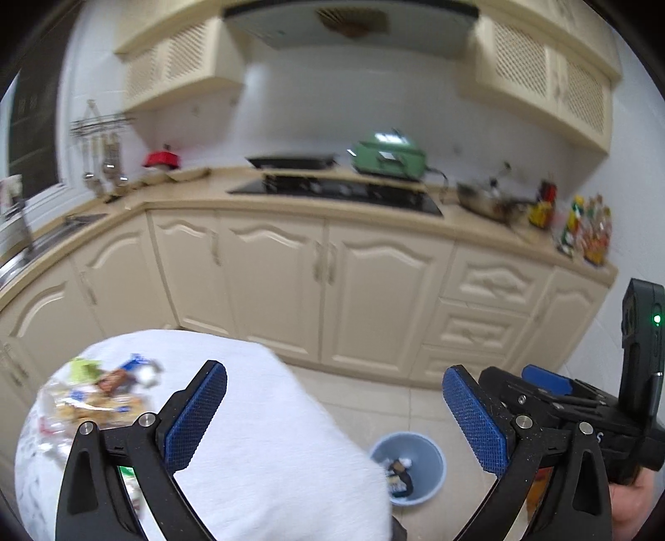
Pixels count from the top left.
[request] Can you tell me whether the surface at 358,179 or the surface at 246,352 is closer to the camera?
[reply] the surface at 246,352
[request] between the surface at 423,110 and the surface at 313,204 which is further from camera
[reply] the surface at 423,110
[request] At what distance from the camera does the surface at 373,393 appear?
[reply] approx. 107.6 centimeters
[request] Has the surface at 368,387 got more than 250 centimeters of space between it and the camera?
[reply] no
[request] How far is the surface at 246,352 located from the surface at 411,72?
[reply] approx. 136.4 centimeters
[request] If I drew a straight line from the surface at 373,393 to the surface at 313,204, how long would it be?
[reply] approx. 81.9 centimeters
